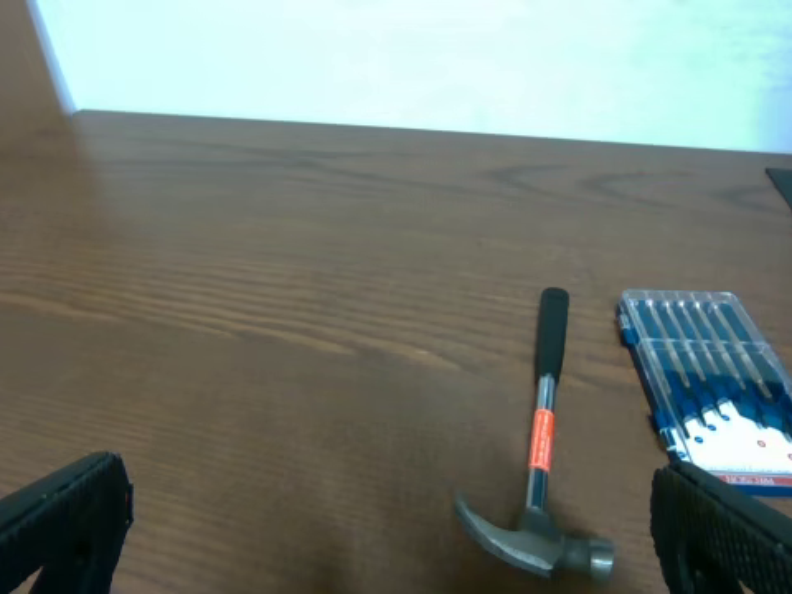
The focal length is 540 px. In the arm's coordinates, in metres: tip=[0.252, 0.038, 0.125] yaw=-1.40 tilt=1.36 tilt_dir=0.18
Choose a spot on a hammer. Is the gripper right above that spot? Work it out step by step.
Hammer: pixel (533, 546)
Going straight down, the gripper lands: below the picture
Gap right in the picture ≈ 0.055 m
Gap up in the picture ≈ 0.051 m
Picture right, in the arm's axes = (cos(yaw), sin(yaw)) = (cos(-1.40), sin(-1.40)) = (0.170, -0.985)
Picture up, in the arm's axes = (-sin(yaw), cos(yaw)) = (0.985, 0.170)
Move = gap right × picture right + gap up × picture up = 0.055 × (0.170, -0.985) + 0.051 × (0.985, 0.170) = (0.060, -0.046) m
New position = tip + move = (0.252, 0.038) + (0.060, -0.046) = (0.312, -0.008) m
Length of the move = √(0.060² + (-0.046)²) = 0.076 m
Lined up (within 0.02 m)? 0.076 ≥ 0.02, so no
